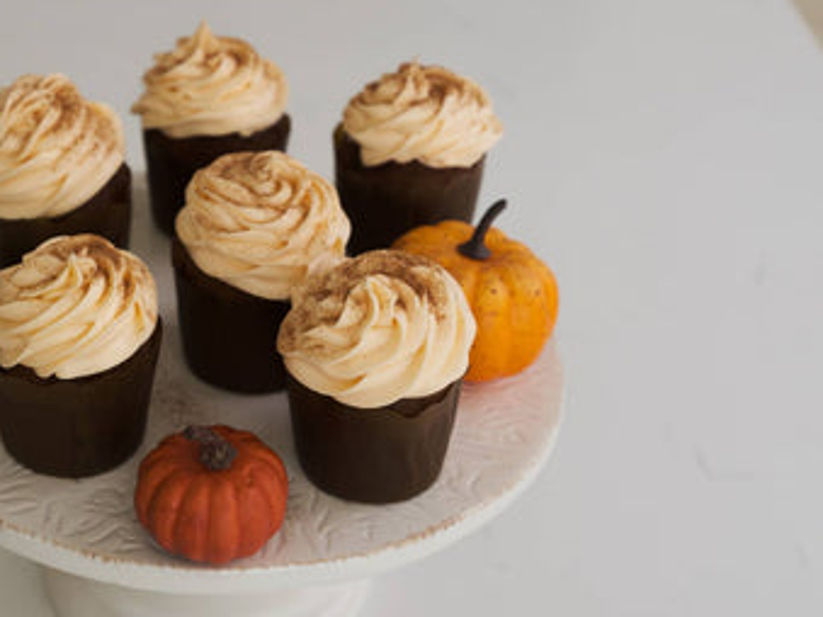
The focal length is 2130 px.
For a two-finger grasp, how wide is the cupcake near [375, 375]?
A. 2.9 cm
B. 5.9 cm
B
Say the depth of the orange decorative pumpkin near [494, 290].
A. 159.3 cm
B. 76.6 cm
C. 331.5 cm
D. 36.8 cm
B
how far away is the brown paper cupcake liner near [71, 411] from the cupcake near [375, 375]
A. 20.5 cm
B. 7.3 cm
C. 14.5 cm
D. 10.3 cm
D
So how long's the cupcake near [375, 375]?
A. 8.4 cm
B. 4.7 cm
A
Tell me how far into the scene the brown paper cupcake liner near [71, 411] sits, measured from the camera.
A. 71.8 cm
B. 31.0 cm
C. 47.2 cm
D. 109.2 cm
A
